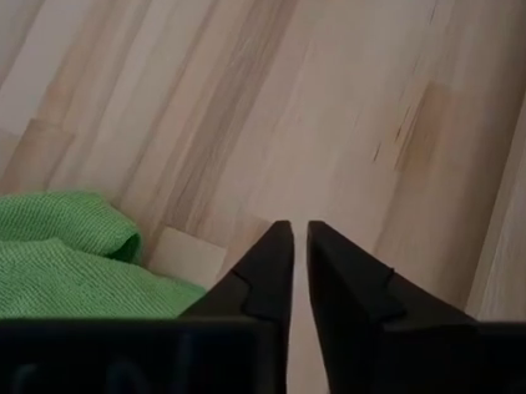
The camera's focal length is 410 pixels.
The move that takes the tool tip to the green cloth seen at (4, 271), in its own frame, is 0.131m left, 0.049m down and 0.060m forward.
